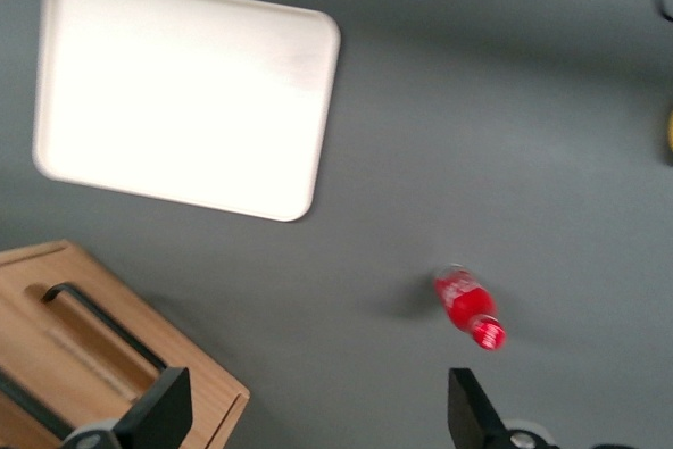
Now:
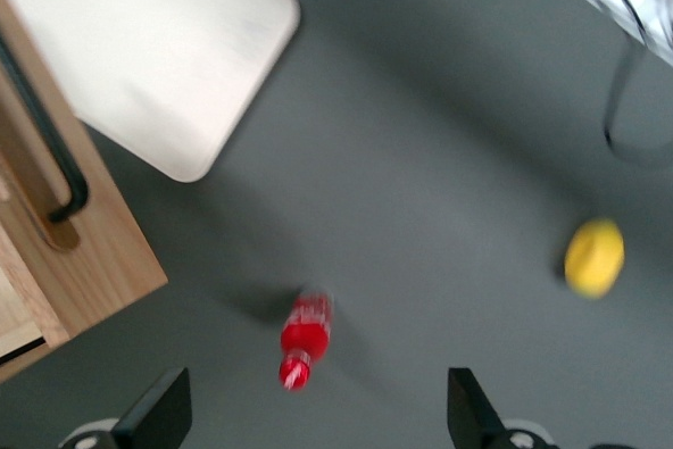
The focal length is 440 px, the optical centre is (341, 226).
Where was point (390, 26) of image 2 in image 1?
[421, 5]
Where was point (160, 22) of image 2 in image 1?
[220, 89]
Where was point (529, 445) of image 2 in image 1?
on the gripper
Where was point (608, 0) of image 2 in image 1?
out of view
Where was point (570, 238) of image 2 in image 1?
[667, 121]
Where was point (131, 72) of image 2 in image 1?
[211, 143]
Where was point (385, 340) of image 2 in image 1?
[531, 288]
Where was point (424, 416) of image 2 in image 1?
[597, 345]
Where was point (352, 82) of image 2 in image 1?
[408, 68]
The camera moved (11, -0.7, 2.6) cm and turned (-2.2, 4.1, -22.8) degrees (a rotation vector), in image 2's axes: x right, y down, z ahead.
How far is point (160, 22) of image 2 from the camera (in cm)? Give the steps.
In image 1: (220, 89)
Lens distortion: small
With the camera's turn undone = (220, 89) rotated by (2.2, -4.1, 22.8) degrees = (253, 24)
Disparity in x = 253 − 160 = 93 px
Pixels from centre = 253 − 341 = -88 px
Depth = (focal length × move right − pixels from centre × move ahead) ÷ disparity = (440 × 11 − (-88) × 2.6) ÷ 93 = (4840 − (-228.8)) ÷ 93 = 5068.8 ÷ 93 = 54.5 cm
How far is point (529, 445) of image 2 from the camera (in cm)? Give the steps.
In image 1: it moves with the camera, so can't triangulate
Depth ≈ 9.3 cm
